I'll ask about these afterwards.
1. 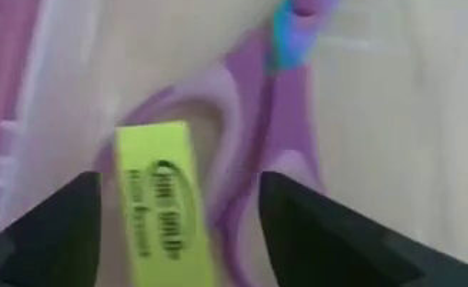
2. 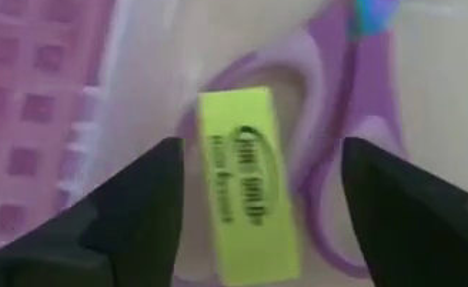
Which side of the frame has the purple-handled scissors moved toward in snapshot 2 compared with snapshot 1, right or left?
right
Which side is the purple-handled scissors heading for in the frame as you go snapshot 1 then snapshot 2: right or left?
right
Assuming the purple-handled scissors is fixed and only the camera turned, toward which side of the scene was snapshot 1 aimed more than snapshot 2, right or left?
right
